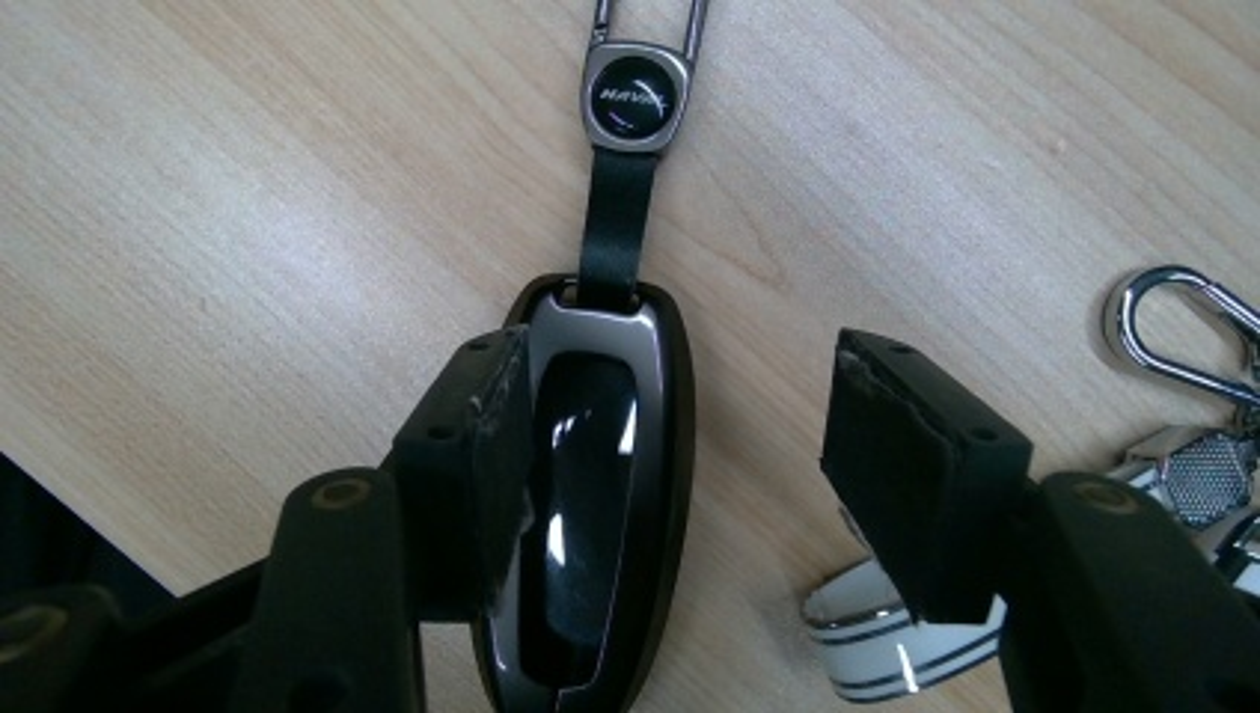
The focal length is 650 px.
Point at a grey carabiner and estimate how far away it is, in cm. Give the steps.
Location: (1222, 304)
Edge pixels: (1173, 378), (1216, 283)
Size in the image = sqrt((1216 - 1173)**2 + (378 - 283)**2) = 104 px
Physical size ~ 2.1 cm
Distance from the camera = focal length * physical size / size in the image = 650 * 2.1 / 104 = 13.1 cm
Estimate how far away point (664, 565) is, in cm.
11.8
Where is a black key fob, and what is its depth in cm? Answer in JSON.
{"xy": [566, 637], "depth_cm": 11.8}
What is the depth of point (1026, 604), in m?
0.066
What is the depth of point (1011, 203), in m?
0.128
